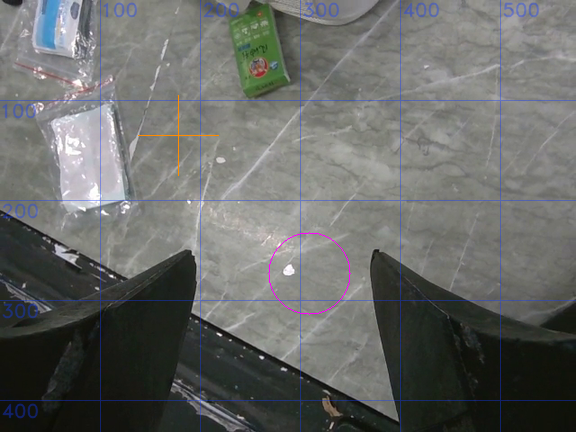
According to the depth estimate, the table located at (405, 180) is 10.1 in from the camera.
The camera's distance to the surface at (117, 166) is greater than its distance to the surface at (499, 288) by 2.8 in.
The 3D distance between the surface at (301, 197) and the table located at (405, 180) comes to 3.1 in.
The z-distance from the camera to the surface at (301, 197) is 10.9 in.
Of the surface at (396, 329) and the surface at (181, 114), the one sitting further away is the surface at (181, 114).
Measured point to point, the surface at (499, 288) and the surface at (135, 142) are 12.4 in apart.
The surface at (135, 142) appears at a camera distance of 12.4 in.
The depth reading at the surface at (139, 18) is 12.1 in.
